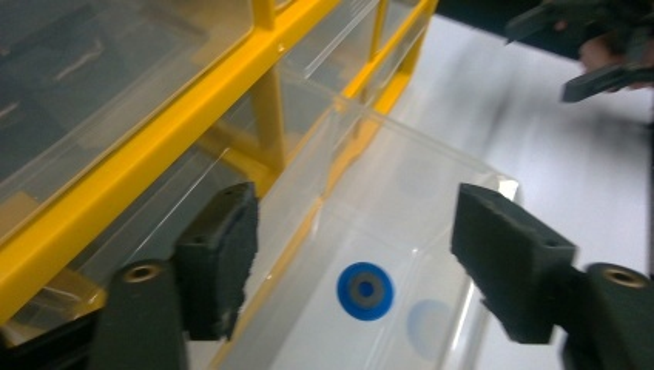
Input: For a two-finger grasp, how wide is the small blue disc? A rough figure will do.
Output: 1 inch
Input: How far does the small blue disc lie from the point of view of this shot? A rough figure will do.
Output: 7 inches
